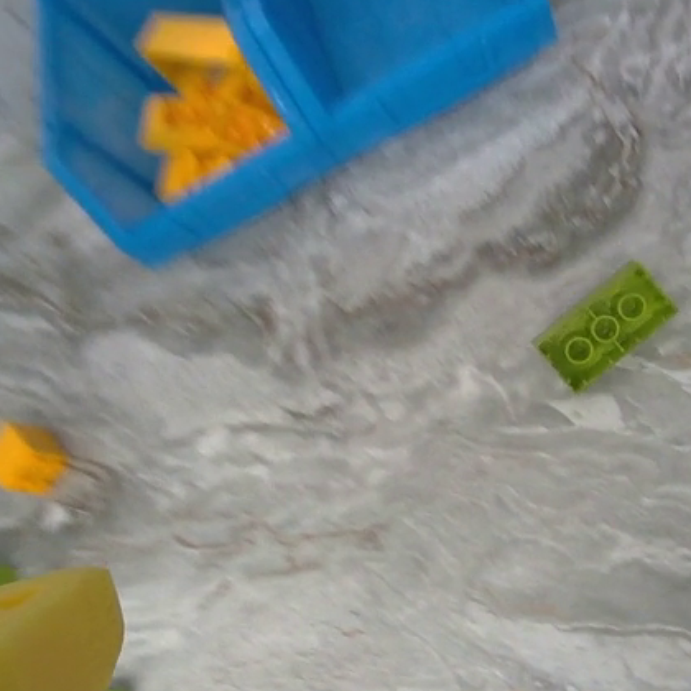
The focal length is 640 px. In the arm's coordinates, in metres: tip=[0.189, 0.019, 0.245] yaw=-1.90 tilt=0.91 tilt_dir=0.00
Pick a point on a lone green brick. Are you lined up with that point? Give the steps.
Lone green brick: at (606, 328)
Going straight down, the gripper lands at: (629, 606)
Gap right in the picture ~ 0.008 m, ignoring height (the point only appears left of the landing spot because of the viewpoint)
Gap up in the picture ~ 0.132 m
Picture right, in the arm's axes = (cos(yaw), sin(yaw)) = (cos(-1.90), sin(-1.90)) = (-0.323, -0.946)
Picture up, in the arm's axes = (-sin(yaw), cos(yaw)) = (0.946, -0.323)
Move = gap right * picture right + gap up * picture up = 0.008 * (-0.323, -0.946) + 0.132 * (0.946, -0.323) = (0.122, -0.050) m
New position = tip + move = (0.189, 0.019) + (0.122, -0.050) = (0.311, -0.031) m
Distance to move = sqrt(0.122**2 + (-0.050)**2) = 0.132 m
Lined up (within 0.02 m)? 0.132 >= 0.02, so no
